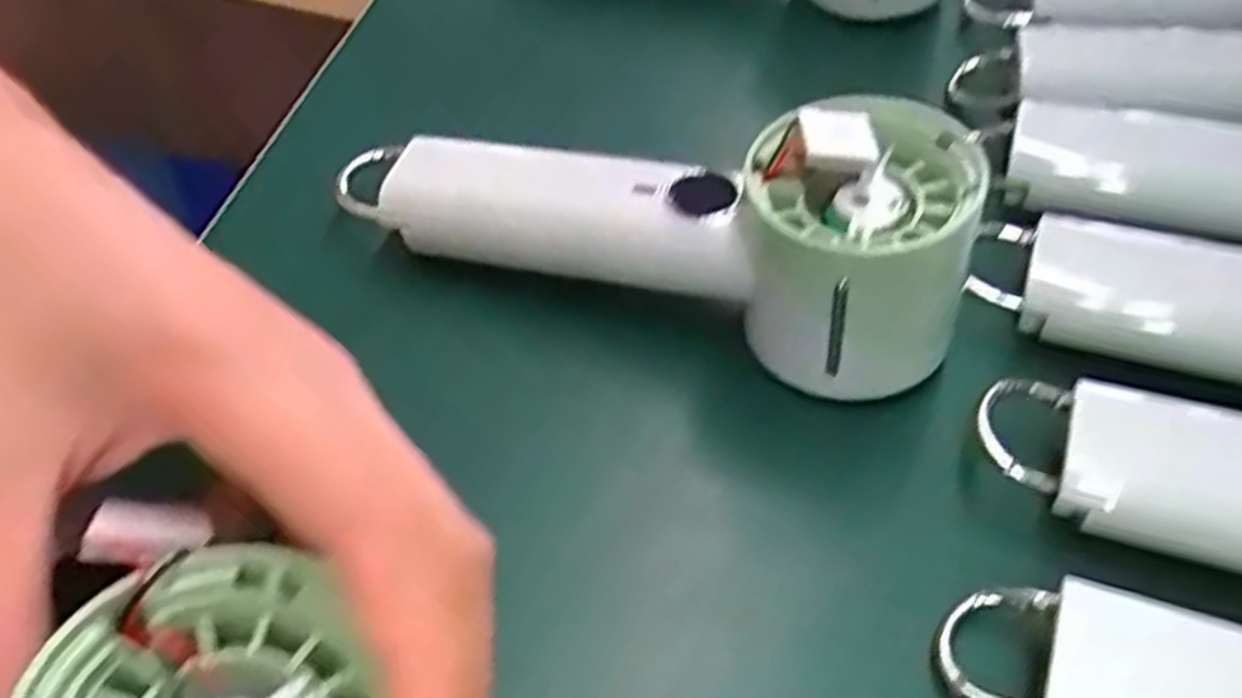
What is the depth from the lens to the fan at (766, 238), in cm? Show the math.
Opposite edges: (340, 169), (954, 323)
Actual span across the view ≈ 19.1 cm
Span in pixels = sqrt((954 - 340)^2 + (323 - 169)^2) = 633 px
Focal length ≈ 970 px
Depth = focal length * actual span / span in pixels = 970 * 19.1 / 633 = 29.3 cm
